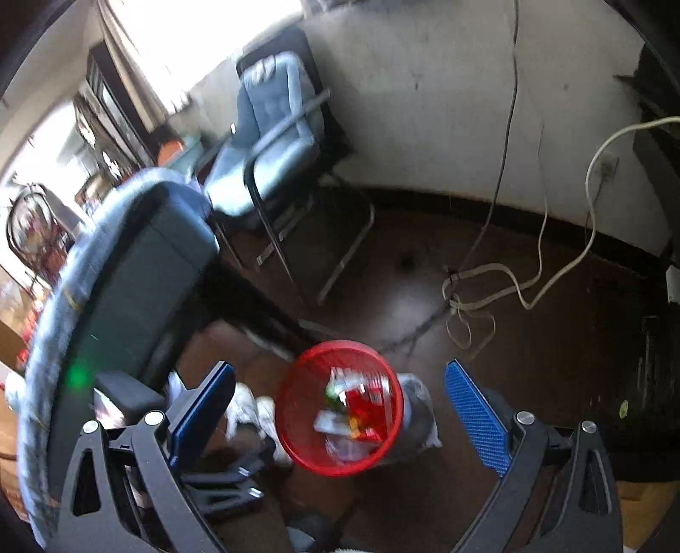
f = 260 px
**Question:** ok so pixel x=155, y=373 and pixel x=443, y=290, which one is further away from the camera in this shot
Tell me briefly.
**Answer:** That's pixel x=443, y=290.

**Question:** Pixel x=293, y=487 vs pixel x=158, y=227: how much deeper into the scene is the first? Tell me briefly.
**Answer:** It's 44.6cm deeper.

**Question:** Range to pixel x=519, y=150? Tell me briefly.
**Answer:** Close to 56.5cm.

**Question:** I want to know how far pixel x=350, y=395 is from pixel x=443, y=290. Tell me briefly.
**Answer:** Roughly 57.9cm.

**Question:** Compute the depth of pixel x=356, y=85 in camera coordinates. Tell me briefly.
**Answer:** Its depth is about 66.9cm.

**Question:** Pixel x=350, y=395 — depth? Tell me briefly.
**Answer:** Approximately 38.0cm.

